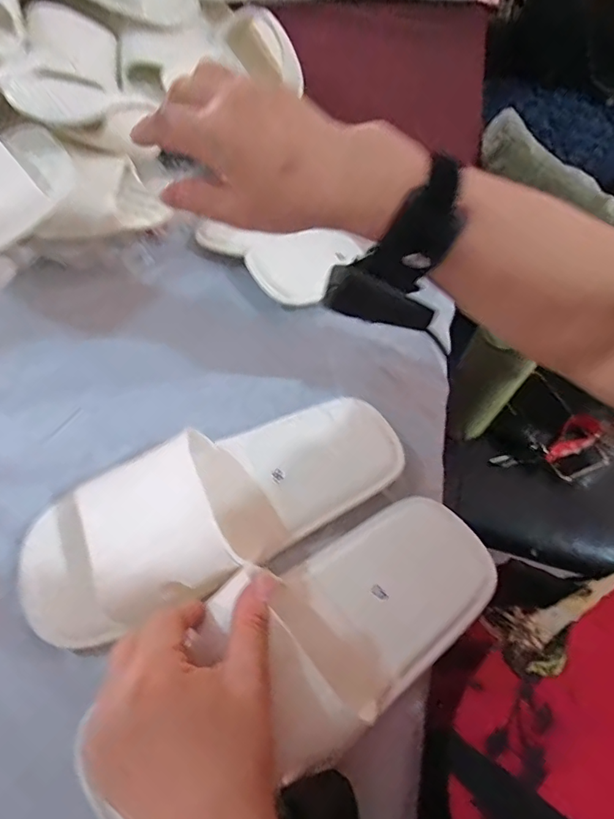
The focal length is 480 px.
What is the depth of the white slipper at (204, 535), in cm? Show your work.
Edge pixels: (19, 603), (384, 418)
Physical span parallel to the image plane ≈ 28.5 cm
Span in the image = √((384 − 19)² + (603 − 418)²) = 409 px
Distance = focal length × physical span / span in the image = 480 × 28.5 / 409 = 33.4 cm
